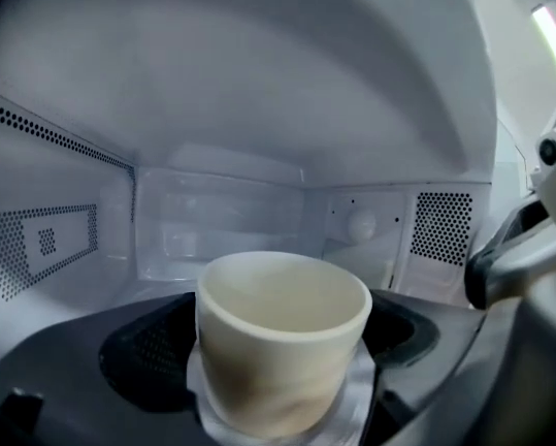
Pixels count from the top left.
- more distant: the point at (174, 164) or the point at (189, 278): the point at (189, 278)
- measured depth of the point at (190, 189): 21.8cm
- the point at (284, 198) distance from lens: 27.3cm
